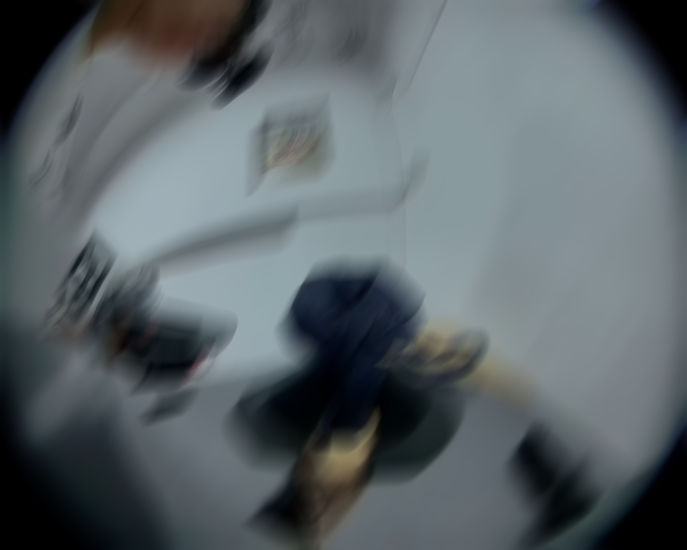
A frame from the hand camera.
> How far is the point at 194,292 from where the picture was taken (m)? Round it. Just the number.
1.03
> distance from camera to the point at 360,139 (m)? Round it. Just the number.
0.80
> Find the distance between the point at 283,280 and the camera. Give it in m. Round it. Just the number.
1.02
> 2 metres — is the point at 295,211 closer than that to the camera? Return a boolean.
True
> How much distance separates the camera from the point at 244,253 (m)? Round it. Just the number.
1.01
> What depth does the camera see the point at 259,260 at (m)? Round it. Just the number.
1.01
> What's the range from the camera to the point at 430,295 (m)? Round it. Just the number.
0.89
